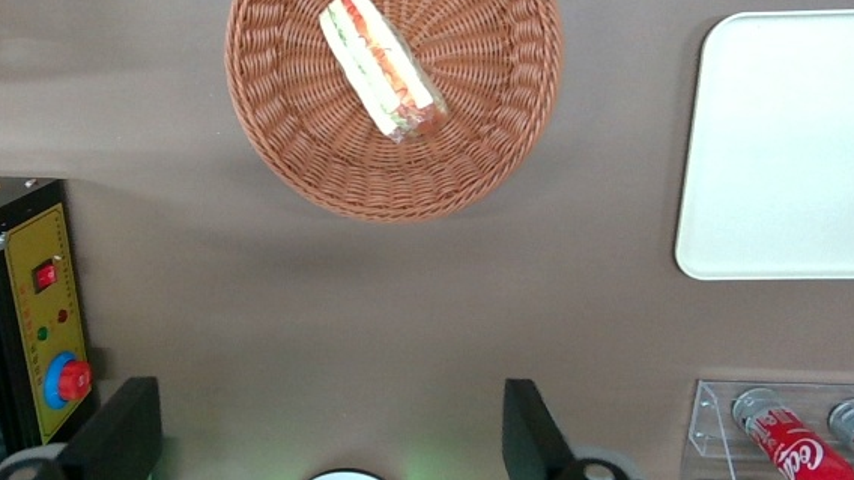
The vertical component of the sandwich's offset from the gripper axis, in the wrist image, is 11 centimeters up.
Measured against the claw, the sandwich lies right.
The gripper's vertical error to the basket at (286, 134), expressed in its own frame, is 5 centimeters up.
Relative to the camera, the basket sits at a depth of 56 centimeters.
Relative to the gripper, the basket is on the left.
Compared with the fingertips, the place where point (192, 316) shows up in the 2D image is higher.
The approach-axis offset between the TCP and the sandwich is 33 centimeters.
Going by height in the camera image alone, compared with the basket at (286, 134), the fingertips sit lower.
